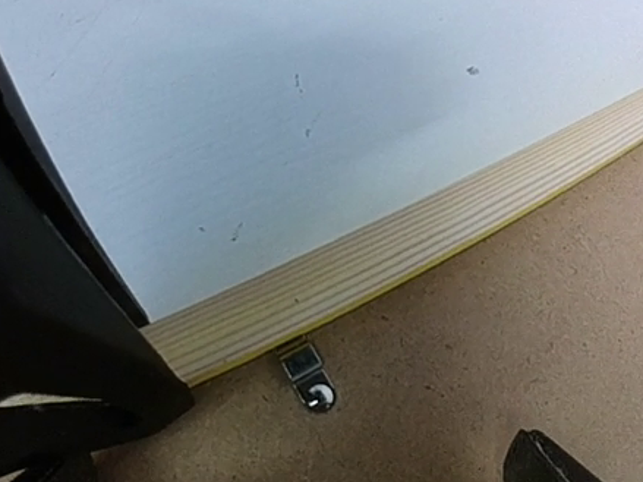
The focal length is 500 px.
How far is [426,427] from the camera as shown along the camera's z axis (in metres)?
0.116

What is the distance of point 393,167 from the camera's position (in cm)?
14.3

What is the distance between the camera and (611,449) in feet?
0.386

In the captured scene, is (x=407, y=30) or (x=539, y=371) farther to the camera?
(x=407, y=30)

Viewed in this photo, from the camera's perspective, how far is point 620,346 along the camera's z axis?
0.128 m

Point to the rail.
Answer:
(457, 223)

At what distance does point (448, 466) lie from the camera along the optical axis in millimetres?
113

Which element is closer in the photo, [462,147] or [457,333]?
[457,333]

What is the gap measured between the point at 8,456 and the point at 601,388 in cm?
14.1

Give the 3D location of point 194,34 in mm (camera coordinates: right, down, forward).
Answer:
(-43, -69, 156)

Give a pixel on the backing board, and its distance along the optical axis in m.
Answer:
[576, 333], 0.128 m

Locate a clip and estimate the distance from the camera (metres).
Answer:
[312,380], 0.117 metres

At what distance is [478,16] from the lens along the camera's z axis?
0.568 feet

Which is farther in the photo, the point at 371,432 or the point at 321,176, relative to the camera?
the point at 321,176

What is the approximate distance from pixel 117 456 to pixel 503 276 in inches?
4.31

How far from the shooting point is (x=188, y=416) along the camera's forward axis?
4.40 inches

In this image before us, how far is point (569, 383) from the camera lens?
0.123m

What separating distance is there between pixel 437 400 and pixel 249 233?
2.53 inches

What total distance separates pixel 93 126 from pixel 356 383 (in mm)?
105

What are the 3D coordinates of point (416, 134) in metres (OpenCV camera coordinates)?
(0.029, -0.032, 0.149)
